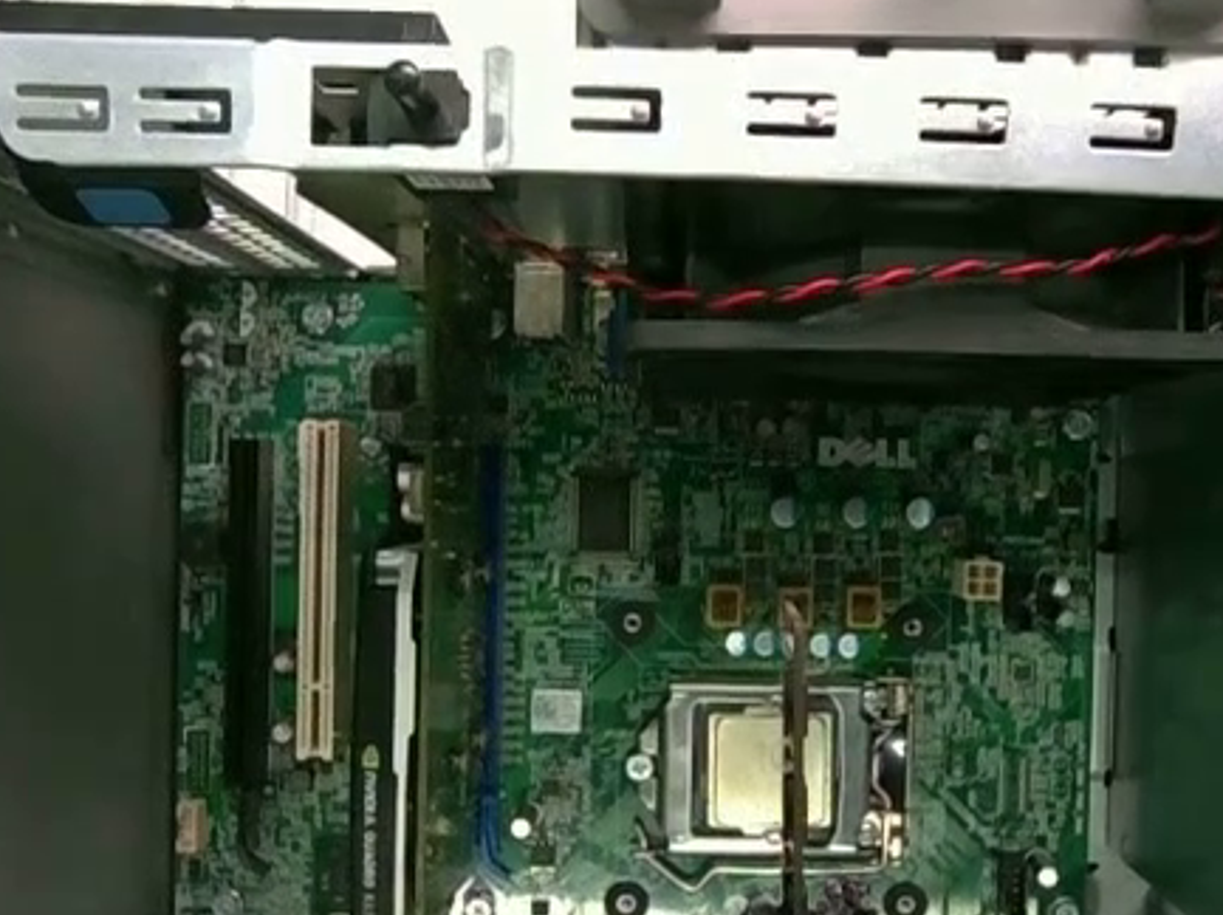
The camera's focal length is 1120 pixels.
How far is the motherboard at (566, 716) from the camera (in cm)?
29.9
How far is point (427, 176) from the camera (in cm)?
14.6
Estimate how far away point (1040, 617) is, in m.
0.30
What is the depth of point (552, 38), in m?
0.31
